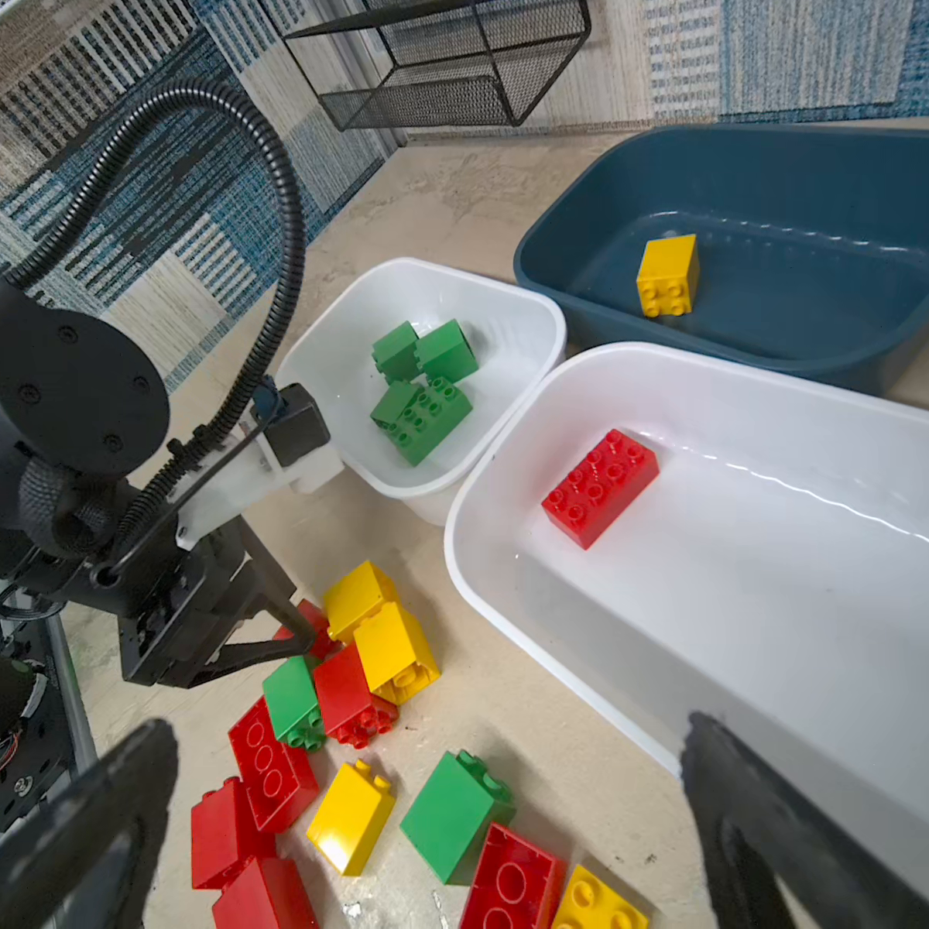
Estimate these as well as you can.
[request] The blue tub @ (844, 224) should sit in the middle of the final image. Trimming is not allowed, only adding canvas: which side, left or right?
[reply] right
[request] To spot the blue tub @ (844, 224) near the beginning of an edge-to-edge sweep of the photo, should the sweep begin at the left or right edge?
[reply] right
